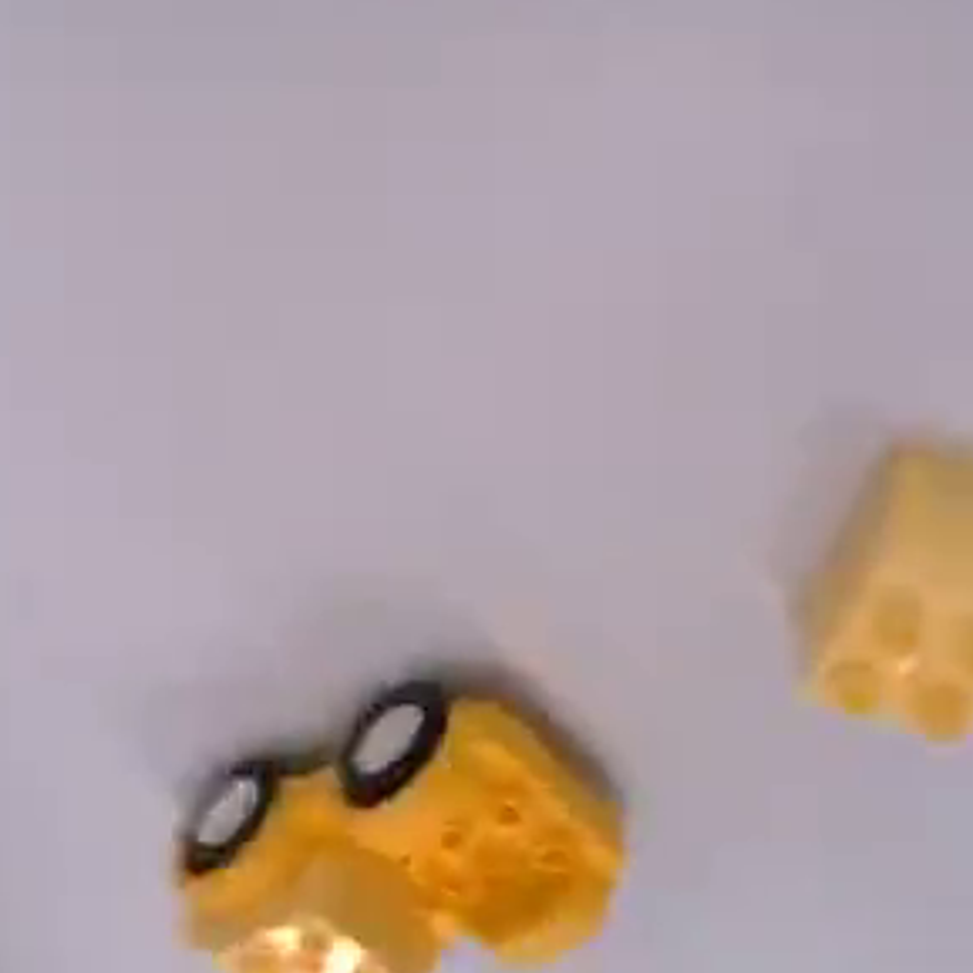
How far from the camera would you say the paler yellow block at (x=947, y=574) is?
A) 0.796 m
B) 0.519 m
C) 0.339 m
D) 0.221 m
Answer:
D) 0.221 m
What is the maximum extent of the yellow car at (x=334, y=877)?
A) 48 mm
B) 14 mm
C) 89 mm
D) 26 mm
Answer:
C) 89 mm
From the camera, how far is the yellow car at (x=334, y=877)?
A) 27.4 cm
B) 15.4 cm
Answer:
A) 27.4 cm
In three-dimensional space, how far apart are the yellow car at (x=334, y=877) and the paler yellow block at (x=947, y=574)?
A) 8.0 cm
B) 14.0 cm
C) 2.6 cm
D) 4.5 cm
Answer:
B) 14.0 cm
